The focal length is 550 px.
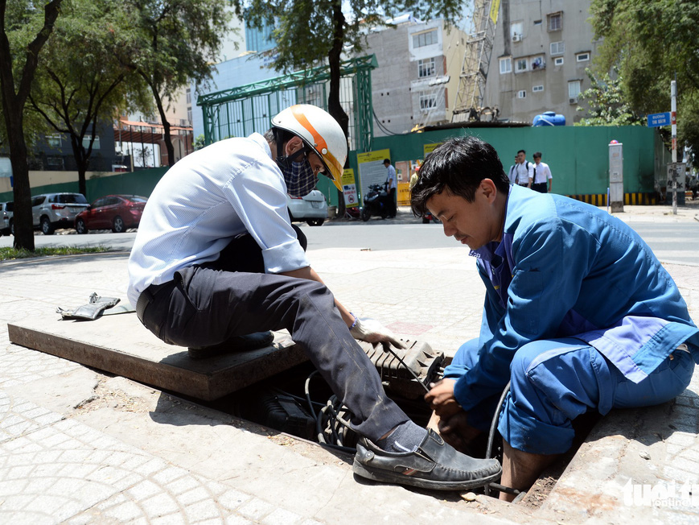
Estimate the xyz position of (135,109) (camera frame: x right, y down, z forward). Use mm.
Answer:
(-10111, -7201, 25906)

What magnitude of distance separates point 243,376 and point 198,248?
698 millimetres

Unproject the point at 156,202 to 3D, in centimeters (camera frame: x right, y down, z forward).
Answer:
(-84, -26, 240)

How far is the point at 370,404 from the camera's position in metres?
1.92

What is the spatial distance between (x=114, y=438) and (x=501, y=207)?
71.8 inches

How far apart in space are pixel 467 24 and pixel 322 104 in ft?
75.1

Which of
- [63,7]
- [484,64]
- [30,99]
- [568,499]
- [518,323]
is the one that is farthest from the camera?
[484,64]

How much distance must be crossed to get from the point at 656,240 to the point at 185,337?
29.0ft

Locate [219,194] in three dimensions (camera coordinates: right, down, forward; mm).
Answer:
(-551, -287, 2321)

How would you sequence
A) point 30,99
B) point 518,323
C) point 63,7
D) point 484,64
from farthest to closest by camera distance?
point 484,64 → point 30,99 → point 63,7 → point 518,323

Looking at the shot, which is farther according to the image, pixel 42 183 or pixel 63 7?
pixel 42 183

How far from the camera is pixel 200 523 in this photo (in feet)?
5.33

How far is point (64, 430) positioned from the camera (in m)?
2.33

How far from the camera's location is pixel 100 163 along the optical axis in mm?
43878

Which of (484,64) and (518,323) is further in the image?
(484,64)

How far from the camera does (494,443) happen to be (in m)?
2.50

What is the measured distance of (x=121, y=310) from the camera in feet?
13.2

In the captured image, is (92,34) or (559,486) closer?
(559,486)

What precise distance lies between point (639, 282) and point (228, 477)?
163 centimetres

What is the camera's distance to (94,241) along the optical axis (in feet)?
49.6

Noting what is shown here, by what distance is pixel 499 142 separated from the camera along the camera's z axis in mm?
19725

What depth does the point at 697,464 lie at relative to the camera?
1.78 m

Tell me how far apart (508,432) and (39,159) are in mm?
46740
